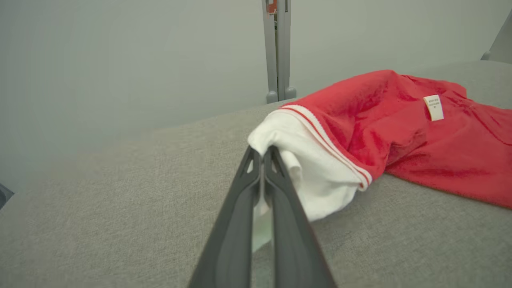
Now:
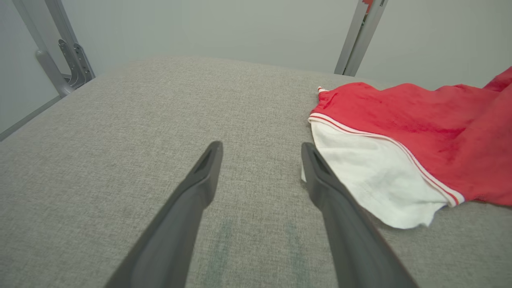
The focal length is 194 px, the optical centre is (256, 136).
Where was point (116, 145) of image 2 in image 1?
out of view
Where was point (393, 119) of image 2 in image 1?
hidden
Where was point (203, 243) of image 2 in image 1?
out of view
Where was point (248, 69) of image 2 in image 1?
[168, 149]
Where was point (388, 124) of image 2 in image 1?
hidden
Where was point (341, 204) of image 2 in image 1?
on the gripper
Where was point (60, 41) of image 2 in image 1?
out of view
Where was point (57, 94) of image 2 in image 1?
out of view
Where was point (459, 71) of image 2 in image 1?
[376, 47]
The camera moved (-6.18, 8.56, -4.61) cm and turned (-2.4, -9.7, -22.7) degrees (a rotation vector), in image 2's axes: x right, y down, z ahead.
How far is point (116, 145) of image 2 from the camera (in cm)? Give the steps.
Same point in image 1: out of view, so can't triangulate
Depth by eye: about 19.4 cm
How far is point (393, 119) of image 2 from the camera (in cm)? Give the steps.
Same point in image 1: hidden, so can't triangulate
Depth by eye: about 22.9 cm
